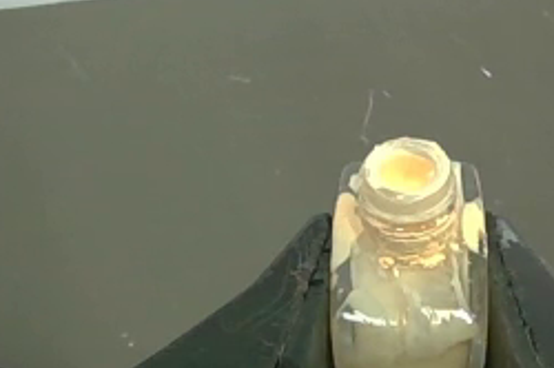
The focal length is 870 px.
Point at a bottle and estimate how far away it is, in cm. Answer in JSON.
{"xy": [406, 233], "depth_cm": 10.9}
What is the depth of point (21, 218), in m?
0.381
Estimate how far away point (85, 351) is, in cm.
33.4
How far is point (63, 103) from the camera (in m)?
0.440
